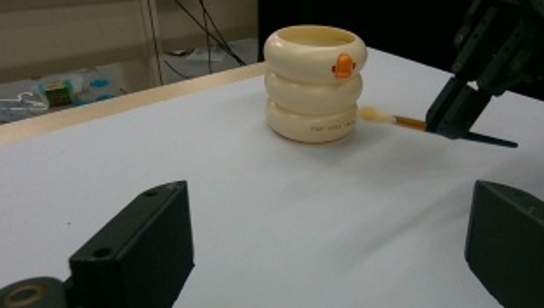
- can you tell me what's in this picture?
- a cream cup made of stacked rings with a little orange decoration sits on a white table, with a brush by a dark robot gripper on the right and some clutter and cables in the background.
- At what distance from the camera does pixel (66,157) appear? A rough figure will do.
- 373 mm
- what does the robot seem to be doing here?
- a robot arm seems to be handling a brush next to a cream-colored cup.
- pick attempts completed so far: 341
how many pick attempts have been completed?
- 341 attempts
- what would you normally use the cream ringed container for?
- holding pens or brushes
- Looking at this photo, what's the depth of the holder located at (317,82)? A rough figure will do.
- 353 mm
